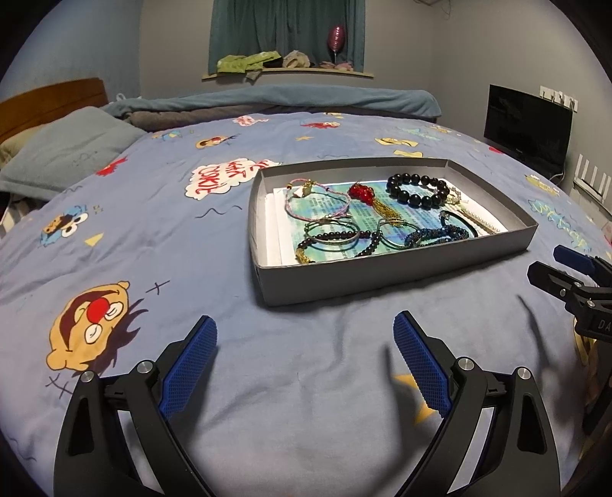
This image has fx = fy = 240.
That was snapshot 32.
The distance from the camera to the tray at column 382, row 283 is 15.6 cm.
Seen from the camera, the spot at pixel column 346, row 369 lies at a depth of 11.5 cm.
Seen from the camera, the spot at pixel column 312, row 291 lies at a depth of 14.8 cm.
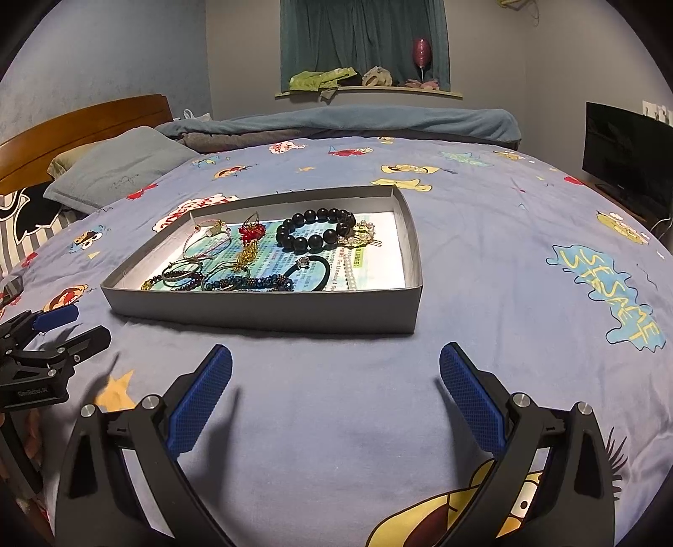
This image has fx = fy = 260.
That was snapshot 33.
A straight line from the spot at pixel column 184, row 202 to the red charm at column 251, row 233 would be 31.2 cm long.
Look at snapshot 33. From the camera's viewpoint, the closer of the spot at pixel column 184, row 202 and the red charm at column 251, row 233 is the red charm at column 251, row 233.
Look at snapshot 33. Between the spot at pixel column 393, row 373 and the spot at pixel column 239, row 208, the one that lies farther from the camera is the spot at pixel column 239, row 208.
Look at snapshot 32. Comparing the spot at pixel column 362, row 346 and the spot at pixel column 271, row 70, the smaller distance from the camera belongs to the spot at pixel column 362, row 346.
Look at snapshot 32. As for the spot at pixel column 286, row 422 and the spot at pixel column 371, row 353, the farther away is the spot at pixel column 371, row 353.
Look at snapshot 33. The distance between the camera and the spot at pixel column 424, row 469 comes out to 8.3 cm.
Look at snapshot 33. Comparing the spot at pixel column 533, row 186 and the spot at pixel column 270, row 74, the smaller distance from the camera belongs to the spot at pixel column 533, row 186.
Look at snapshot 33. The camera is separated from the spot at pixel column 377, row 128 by 96.7 cm.
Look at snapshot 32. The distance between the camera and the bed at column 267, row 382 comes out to 10.8 cm.
